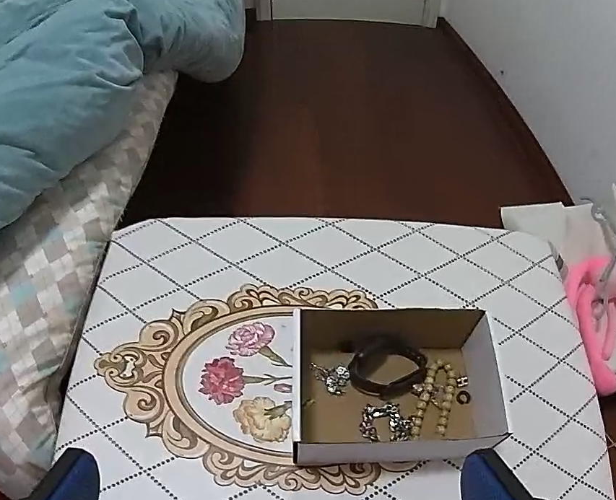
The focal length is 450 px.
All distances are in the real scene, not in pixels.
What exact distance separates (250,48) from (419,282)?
172.0 centimetres

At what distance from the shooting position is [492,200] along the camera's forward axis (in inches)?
50.11

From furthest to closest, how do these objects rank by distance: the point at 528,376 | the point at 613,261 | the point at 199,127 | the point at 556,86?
the point at 199,127 > the point at 556,86 > the point at 613,261 > the point at 528,376

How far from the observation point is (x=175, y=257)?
0.503m

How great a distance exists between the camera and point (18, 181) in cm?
43.0

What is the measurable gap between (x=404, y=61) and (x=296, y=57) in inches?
18.71

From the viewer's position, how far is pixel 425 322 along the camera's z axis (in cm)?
39.9

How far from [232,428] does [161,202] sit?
0.951m

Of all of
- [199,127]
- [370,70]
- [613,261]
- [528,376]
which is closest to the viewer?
[528,376]

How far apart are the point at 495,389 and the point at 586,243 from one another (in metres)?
0.727

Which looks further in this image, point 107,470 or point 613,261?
point 613,261

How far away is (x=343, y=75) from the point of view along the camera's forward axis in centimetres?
170.5

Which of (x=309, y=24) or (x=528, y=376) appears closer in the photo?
(x=528, y=376)

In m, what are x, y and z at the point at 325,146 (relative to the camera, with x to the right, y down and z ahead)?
(0.057, -0.329, 1.383)

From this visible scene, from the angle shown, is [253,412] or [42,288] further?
[42,288]

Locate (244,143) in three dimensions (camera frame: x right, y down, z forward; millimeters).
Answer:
(-197, -346, 1385)

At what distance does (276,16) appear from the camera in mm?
2101

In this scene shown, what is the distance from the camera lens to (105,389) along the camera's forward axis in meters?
0.393

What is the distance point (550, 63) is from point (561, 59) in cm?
7.0

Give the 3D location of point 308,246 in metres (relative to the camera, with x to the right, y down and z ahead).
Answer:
(0.001, -0.004, 0.518)

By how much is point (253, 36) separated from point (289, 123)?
2.672 feet

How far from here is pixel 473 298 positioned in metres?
0.480

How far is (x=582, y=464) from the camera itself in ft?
1.153
